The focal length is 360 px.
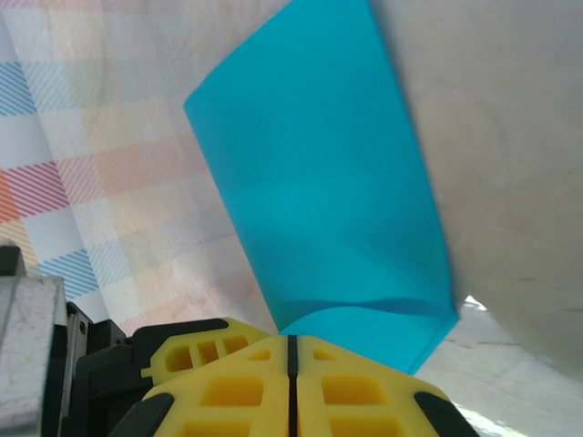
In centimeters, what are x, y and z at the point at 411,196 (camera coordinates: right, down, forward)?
(3.2, -0.6, 9.3)

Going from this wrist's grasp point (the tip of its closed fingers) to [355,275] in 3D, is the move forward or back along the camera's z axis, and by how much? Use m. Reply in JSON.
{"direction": "forward", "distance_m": 0.026}

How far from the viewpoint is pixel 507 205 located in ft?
0.252

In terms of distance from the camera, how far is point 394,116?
89 mm

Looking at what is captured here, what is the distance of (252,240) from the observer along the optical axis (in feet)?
0.534

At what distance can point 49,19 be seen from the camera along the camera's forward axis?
337 mm

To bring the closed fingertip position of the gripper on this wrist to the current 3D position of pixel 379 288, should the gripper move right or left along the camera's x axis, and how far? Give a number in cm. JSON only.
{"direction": "right", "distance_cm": 2.7}

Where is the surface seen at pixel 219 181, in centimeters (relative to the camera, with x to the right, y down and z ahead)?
(-3.1, -1.8, 16.7)

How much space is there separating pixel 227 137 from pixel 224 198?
31 mm

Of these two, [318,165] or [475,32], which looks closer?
[475,32]

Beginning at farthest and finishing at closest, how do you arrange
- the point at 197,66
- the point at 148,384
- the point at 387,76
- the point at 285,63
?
the point at 197,66 → the point at 148,384 → the point at 285,63 → the point at 387,76

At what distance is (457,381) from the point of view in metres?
0.101

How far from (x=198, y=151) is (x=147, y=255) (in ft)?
0.574

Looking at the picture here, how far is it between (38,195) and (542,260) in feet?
2.500

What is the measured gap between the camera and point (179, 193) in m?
0.217

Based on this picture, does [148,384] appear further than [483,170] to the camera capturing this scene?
Yes

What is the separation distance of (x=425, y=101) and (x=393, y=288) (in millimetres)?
54

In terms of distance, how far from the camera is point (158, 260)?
0.297 metres

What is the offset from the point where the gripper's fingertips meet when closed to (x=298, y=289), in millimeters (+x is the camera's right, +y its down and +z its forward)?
(3, -6, 55)

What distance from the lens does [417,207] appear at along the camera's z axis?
93 millimetres

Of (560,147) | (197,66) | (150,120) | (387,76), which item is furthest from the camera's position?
(150,120)

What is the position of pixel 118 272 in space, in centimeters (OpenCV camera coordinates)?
(-21.5, 6.8, 45.6)

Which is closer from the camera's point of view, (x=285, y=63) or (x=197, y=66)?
(x=285, y=63)

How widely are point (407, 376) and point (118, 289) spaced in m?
0.506

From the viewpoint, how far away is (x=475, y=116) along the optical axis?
7.6 cm

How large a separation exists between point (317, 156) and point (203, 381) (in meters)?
0.073

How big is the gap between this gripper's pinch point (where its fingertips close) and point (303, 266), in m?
0.050
